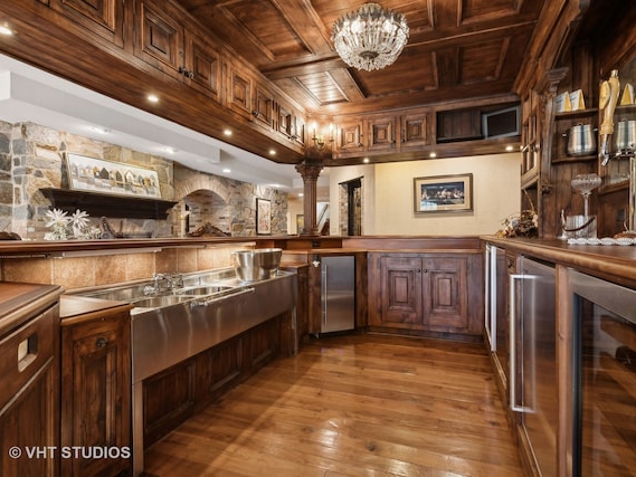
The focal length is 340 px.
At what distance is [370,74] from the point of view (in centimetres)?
303

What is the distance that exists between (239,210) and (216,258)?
532 cm

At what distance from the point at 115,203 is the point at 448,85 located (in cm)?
482

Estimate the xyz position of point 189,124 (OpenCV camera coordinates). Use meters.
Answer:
(-1.07, -0.95, 2.89)

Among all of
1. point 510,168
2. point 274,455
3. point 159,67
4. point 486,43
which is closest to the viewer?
point 274,455

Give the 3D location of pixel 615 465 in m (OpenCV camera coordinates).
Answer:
(0.62, 0.48, 0.69)

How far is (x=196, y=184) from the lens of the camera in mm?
6827

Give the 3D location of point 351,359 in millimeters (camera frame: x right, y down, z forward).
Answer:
(300, 1073, 3017)

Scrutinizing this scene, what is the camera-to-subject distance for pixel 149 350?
164 cm

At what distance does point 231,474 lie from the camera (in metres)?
1.59

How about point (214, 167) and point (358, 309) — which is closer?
point (358, 309)

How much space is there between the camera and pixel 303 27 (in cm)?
238

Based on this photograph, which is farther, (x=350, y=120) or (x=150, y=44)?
(x=350, y=120)

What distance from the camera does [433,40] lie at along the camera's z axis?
8.12ft

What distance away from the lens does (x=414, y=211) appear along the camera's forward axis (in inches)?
243

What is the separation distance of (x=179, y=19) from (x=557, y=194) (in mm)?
2846

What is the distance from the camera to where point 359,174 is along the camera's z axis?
6.70 meters

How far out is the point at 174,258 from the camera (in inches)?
97.1

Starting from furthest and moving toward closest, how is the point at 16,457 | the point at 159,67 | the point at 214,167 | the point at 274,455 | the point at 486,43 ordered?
1. the point at 214,167
2. the point at 486,43
3. the point at 159,67
4. the point at 274,455
5. the point at 16,457

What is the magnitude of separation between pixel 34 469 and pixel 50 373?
27 centimetres

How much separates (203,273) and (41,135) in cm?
345

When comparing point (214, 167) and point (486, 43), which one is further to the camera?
point (214, 167)

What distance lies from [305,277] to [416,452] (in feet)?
6.42
